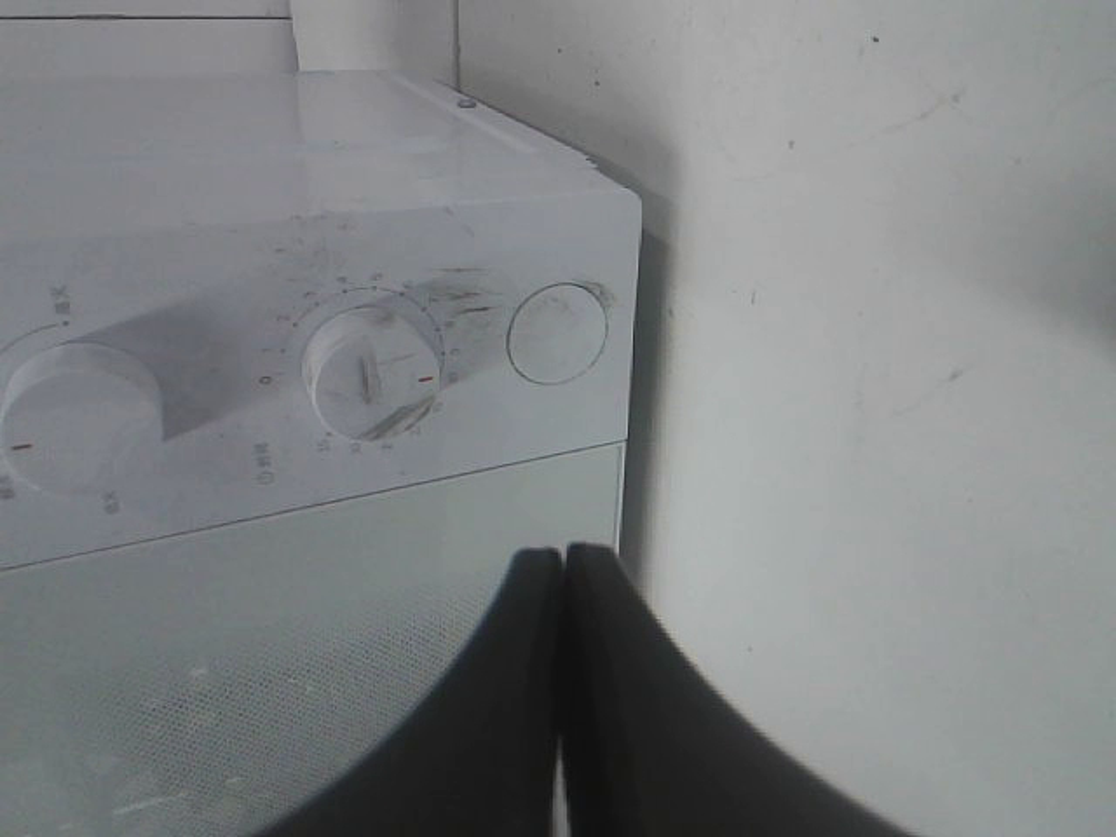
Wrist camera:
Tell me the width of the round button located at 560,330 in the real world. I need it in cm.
3.5 cm
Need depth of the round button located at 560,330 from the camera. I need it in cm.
28.3 cm
